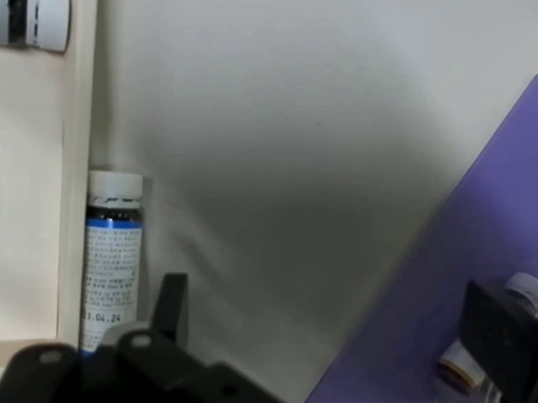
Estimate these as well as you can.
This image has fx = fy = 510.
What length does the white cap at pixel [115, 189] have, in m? 0.021
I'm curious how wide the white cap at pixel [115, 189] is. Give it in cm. 1.5
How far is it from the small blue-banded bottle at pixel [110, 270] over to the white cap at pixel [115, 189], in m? 0.033
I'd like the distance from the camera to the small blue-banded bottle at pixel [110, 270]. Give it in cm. 20.6
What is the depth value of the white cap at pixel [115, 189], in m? 0.202
